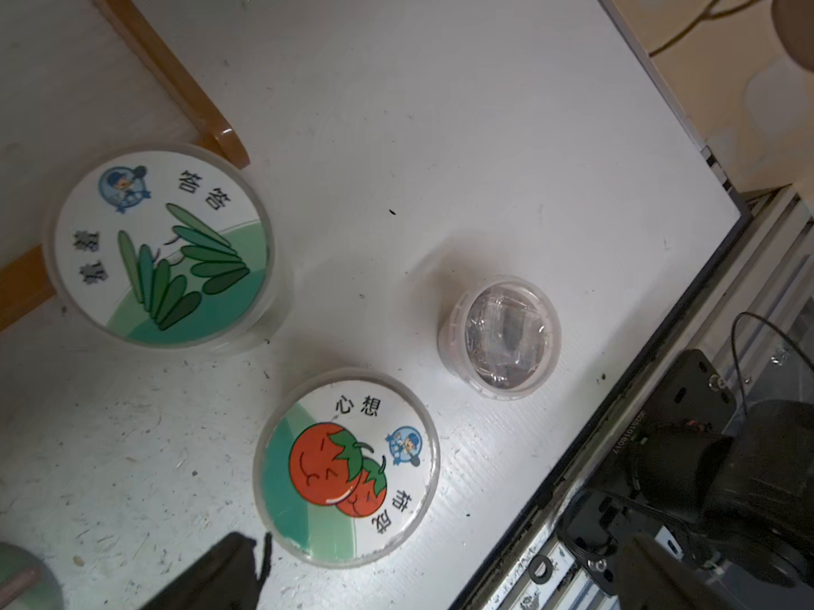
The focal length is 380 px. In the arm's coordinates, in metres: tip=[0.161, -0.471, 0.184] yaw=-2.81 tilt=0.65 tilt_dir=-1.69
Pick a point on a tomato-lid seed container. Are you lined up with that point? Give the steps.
Tomato-lid seed container: pixel (348, 468)
Spot straight below the gripper: (385, 478)
Offset right in the picture ≈ -0.016 m
Offset up in the picture ≈ 0.005 m
Picture right, in the arm's axes = (cos(yaw), sin(yaw)) = (cos(-2.81), sin(-2.81)) = (-0.946, -0.326)
Picture up, in the arm's axes = (-sin(yaw), cos(yaw)) = (0.326, -0.946)
Move = offset right · picture right + offset up · picture up = -0.016 · (-0.946, -0.326) + 0.005 · (0.326, -0.946) = (0.017, 0.000) m
New position = tip + move = (0.161, -0.471) + (0.017, 0.000) = (0.178, -0.471) m
Length of the move = √(0.017² + 0.000²) = 0.017 m
Lined up (within 0.02 m)? 0.017 < 0.02, so yes
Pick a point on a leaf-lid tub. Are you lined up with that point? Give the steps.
Leaf-lid tub: pixel (159, 247)
Spot straight below the gripper: (385, 478)
Offset right in the picture ≈ -0.092 m
Offset up in the picture ≈ 0.092 m
Picture right, in the arm's axes = (cos(yaw), sin(yaw)) = (cos(-2.81), sin(-2.81)) = (-0.946, -0.326)
Picture up, in the arm's axes = (-sin(yaw), cos(yaw)) = (0.326, -0.946)
Move = offset right · picture right + offset up · picture up = -0.092 · (-0.946, -0.326) + 0.092 · (0.326, -0.946) = (0.117, -0.057) m
New position = tip + move = (0.161, -0.471) + (0.117, -0.057) = (0.278, -0.528) m
Length of the move = √(0.117² + (-0.057)²) = 0.130 m
Lined up (within 0.02 m)? 0.130 ≥ 0.02, so no
